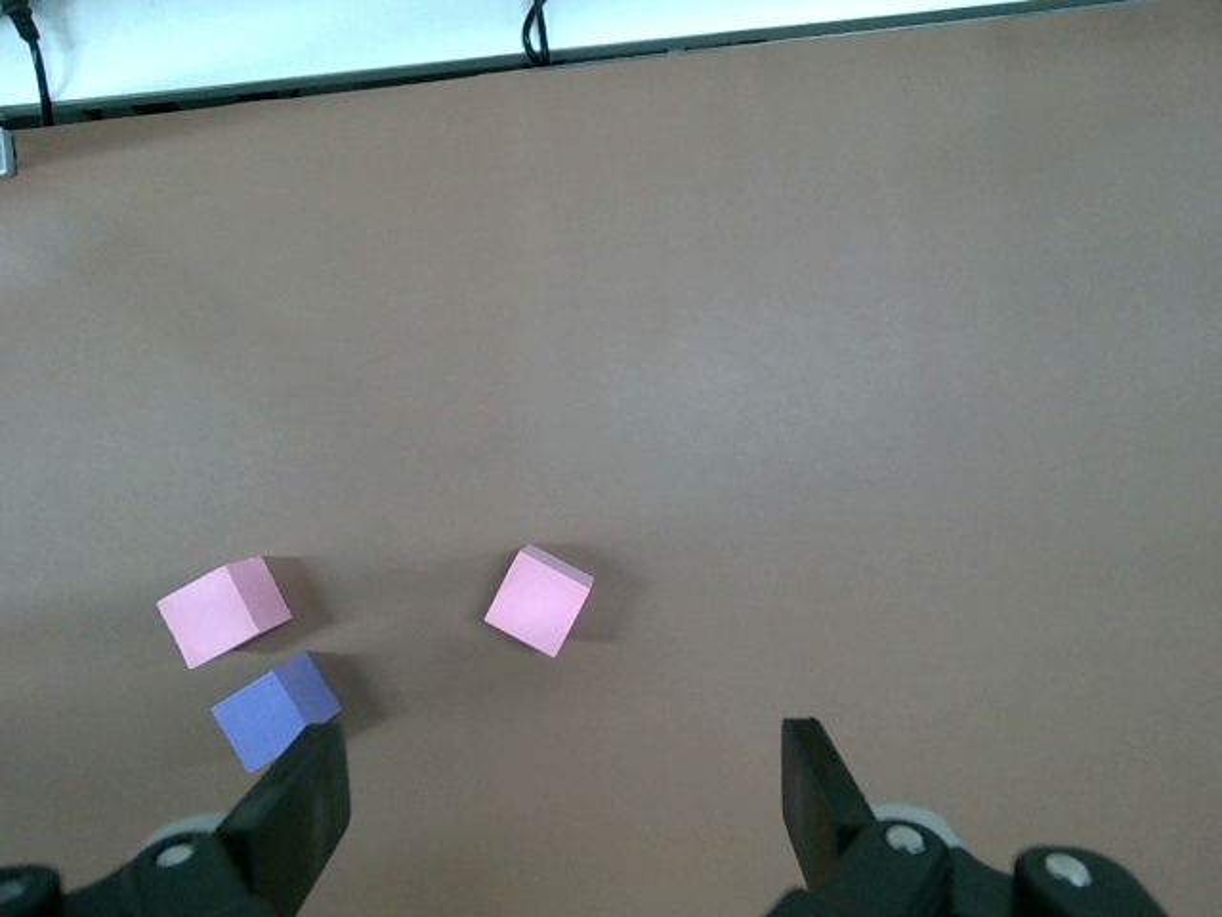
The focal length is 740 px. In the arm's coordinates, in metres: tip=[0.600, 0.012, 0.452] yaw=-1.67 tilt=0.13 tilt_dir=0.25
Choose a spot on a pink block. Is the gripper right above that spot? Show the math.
Pink block: pixel (541, 597)
Where the gripper would land: (623, 536)
Error right in the picture ≈ -0.061 m
Error up in the picture ≈ -0.040 m
Picture right, in the arm's axes = (cos(yaw), sin(yaw)) = (cos(-1.67), sin(-1.67)) = (-0.099, -0.995)
Picture up, in the arm's axes = (-sin(yaw), cos(yaw)) = (0.995, -0.099)
Move = error right · picture right + error up · picture up = -0.061 · (-0.099, -0.995) + (-0.040) · (0.995, -0.099) = (-0.034, 0.065) m
Goal = tip + move = (0.600, 0.012) + (-0.034, 0.065) = (0.566, 0.077) m
Distance to move = √((-0.034)² + 0.065²) = 0.073 m
Lined up (within 0.02 m)? 0.073 ≥ 0.02, so no
